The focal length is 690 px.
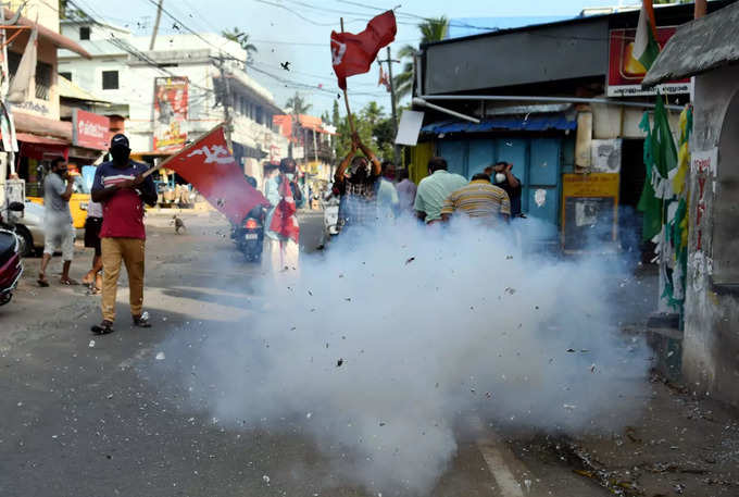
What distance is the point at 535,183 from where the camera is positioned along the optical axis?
1445 centimetres

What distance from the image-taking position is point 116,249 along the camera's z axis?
670 centimetres

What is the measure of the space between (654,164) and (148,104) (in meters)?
40.8

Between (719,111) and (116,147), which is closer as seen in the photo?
(719,111)

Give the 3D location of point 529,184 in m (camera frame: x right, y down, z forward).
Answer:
(3.36, -1.34, 14.49)

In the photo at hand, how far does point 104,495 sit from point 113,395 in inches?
64.0

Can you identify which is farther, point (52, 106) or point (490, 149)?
point (52, 106)

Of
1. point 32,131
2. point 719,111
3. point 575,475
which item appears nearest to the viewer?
point 575,475

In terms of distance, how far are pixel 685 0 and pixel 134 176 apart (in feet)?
60.8

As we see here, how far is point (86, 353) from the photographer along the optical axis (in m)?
5.89

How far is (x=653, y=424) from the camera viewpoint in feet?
14.3

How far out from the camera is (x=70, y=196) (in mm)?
9281

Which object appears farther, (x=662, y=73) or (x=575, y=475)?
(x=662, y=73)

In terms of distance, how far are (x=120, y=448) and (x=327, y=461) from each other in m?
1.14

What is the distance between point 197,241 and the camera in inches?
747

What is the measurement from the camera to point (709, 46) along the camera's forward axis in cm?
453

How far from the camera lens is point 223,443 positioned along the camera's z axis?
12.4 feet

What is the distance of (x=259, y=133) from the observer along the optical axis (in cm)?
4981

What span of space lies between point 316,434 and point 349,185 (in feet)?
13.7

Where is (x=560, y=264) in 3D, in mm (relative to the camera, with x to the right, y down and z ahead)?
(1423, 122, 5164)

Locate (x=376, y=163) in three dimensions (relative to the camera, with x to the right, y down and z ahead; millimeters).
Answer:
(76, -917, 7488)

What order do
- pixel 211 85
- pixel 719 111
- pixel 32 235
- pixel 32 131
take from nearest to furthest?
pixel 719 111
pixel 32 235
pixel 32 131
pixel 211 85

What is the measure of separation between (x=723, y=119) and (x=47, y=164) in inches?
976
